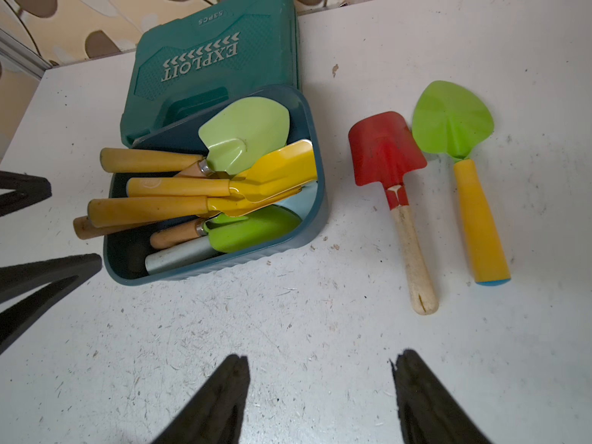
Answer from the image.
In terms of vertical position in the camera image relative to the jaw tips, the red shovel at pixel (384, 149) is further up.
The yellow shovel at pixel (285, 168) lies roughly 212 millimeters from the fingertips.
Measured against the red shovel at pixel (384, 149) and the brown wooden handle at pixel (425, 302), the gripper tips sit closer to the brown wooden handle.
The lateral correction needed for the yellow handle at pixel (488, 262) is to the right.
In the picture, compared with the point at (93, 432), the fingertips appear higher.
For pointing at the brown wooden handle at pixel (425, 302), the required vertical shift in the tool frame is down.
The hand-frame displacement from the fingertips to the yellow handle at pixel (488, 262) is 139 millimeters right, 31 millimeters down and 111 millimeters forward.
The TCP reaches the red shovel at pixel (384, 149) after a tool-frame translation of 68 millimeters right, 34 millimeters up and 201 millimeters forward.
